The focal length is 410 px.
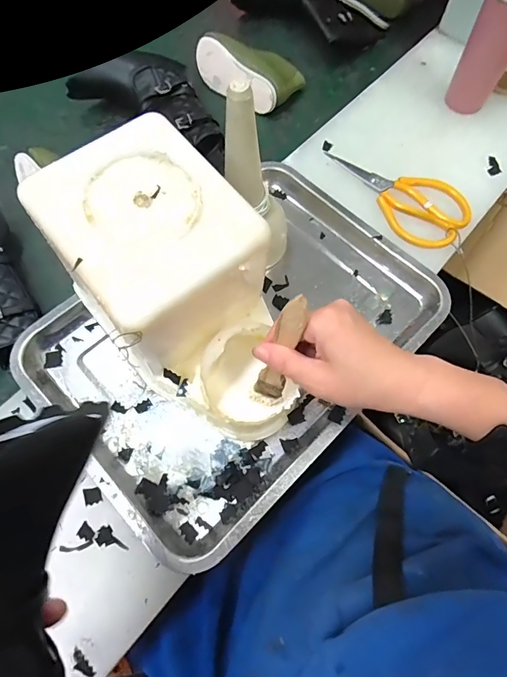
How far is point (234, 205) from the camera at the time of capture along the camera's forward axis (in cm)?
29.6

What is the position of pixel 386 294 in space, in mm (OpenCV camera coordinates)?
(148, -49, 459)

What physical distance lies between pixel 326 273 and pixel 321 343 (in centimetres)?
21.3

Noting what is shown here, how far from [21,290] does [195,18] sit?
60.9 centimetres

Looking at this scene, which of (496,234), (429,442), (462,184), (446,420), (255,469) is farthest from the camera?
(496,234)

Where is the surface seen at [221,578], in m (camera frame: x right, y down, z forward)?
(-0.033, 0.249, 0.426)

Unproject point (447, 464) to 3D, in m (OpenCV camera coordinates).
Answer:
(0.144, 0.093, 0.307)

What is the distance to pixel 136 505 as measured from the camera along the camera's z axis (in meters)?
0.362

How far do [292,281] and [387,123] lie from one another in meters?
0.291

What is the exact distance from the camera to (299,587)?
35.6cm

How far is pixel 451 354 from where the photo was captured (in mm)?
677

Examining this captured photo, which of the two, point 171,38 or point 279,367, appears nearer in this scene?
point 279,367

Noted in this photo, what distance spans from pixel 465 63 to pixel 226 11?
1.464 ft

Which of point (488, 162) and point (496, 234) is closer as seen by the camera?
point (488, 162)

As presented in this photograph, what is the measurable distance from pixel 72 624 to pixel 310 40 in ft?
2.847

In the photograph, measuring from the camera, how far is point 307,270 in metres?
0.472

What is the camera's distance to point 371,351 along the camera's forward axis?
0.273 metres

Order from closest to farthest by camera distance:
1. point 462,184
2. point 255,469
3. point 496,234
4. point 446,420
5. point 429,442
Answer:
point 446,420 → point 429,442 → point 255,469 → point 462,184 → point 496,234

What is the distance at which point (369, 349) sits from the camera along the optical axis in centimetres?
27.4

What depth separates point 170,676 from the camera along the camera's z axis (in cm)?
38.8

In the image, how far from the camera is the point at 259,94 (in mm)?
614

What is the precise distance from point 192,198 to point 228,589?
1.238 feet

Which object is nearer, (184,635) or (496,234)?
(184,635)
